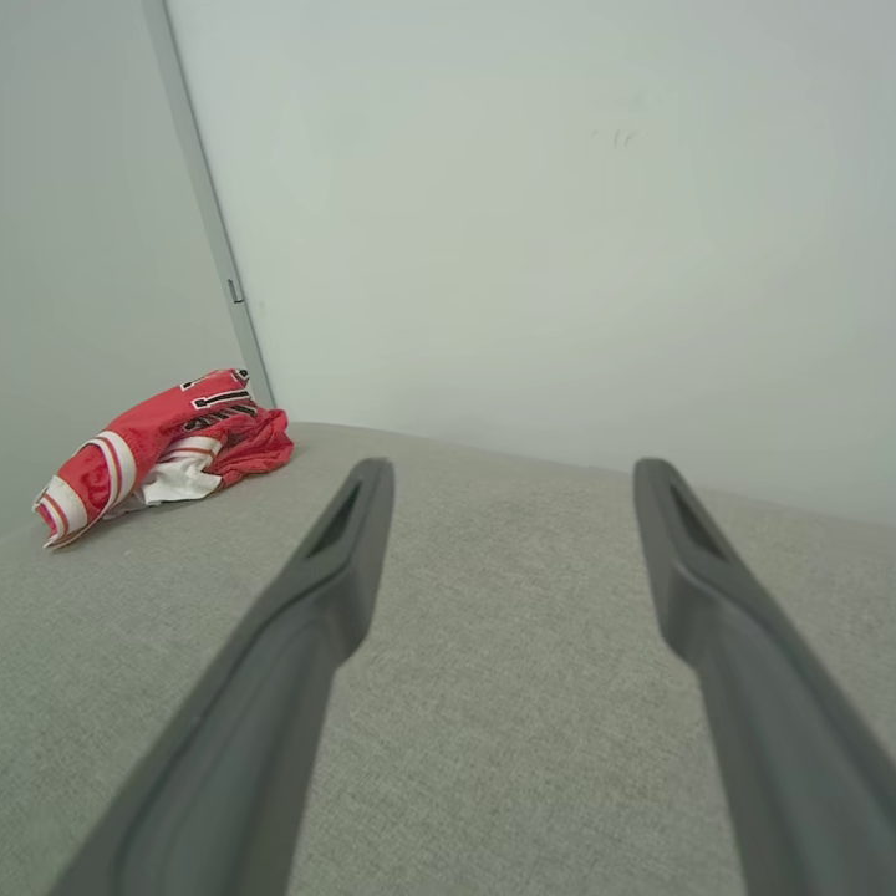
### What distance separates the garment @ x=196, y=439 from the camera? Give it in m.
Estimated at 0.50m.

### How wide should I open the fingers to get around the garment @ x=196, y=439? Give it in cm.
roughly 8cm

